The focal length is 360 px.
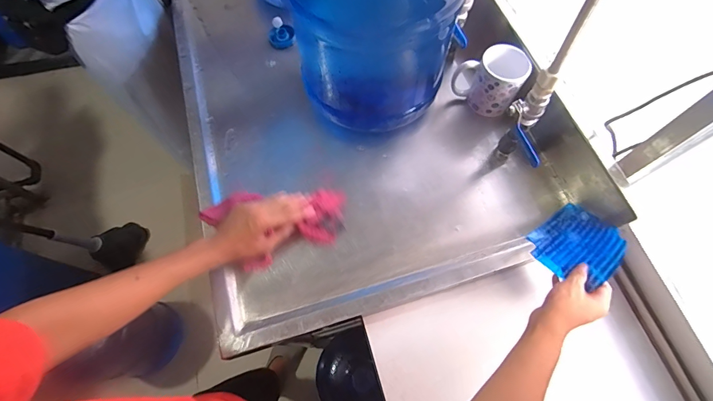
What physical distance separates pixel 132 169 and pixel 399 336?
5.350 ft

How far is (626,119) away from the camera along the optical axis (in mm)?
558

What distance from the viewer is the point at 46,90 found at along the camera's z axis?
181.3 cm

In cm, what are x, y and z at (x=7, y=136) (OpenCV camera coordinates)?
(-170.6, -31.2, 174.9)

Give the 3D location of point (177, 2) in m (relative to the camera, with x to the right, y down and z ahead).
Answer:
(-0.416, -0.460, 0.831)

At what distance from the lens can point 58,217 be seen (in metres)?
1.578

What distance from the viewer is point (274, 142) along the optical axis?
67.5 cm

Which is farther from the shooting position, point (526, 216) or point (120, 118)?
point (120, 118)

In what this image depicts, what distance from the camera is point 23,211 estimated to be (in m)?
1.555

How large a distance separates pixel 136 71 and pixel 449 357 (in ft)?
3.129

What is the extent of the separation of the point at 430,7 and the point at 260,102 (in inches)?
15.71

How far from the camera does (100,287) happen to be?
0.429m

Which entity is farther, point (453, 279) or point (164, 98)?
point (164, 98)

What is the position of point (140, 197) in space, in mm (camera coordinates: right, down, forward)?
(-996, -15, 1648)

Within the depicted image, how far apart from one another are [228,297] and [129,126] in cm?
158.9

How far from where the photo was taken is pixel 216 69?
0.769 m

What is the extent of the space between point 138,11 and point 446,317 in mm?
900

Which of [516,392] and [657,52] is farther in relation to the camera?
[657,52]

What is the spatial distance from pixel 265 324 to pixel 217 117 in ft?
1.351

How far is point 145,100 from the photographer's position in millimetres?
951

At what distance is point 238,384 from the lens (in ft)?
4.018

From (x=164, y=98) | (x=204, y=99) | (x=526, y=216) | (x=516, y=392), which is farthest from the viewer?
(x=164, y=98)

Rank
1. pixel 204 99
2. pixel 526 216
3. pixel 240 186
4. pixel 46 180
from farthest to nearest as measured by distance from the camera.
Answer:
pixel 46 180 > pixel 526 216 > pixel 204 99 > pixel 240 186
